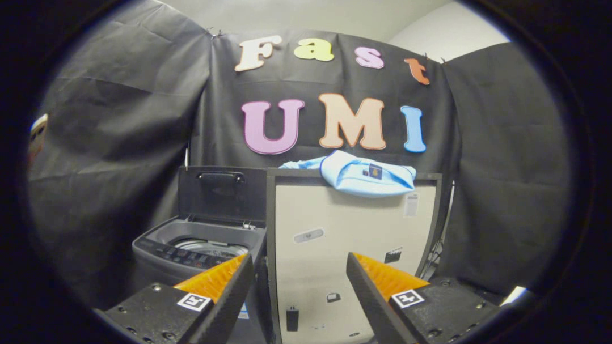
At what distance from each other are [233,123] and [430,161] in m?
1.013

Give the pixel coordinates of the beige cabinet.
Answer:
[344,254]

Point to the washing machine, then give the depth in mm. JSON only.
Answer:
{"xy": [194, 259], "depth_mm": 324}

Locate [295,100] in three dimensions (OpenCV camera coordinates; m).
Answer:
(-0.049, -0.387, 0.810)

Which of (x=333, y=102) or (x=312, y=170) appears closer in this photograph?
(x=312, y=170)

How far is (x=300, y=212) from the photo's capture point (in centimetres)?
30.4

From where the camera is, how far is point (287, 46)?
2.654ft

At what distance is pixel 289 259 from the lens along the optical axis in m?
0.305

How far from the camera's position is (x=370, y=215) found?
313 mm

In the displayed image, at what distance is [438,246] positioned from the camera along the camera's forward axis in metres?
0.882

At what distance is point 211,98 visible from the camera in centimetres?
77.0

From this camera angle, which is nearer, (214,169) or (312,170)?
(312,170)

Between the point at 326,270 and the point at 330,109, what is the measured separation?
743mm

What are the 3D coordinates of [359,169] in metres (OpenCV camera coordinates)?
(0.082, -0.006, 0.278)

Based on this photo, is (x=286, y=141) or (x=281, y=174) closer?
(x=281, y=174)

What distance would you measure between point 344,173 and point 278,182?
106 millimetres

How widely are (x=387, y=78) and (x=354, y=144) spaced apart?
499 mm

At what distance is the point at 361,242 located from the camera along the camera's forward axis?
31.5 centimetres

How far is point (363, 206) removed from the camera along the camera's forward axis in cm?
31.1

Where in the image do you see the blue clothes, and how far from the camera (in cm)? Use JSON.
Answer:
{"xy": [358, 176], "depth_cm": 27.4}
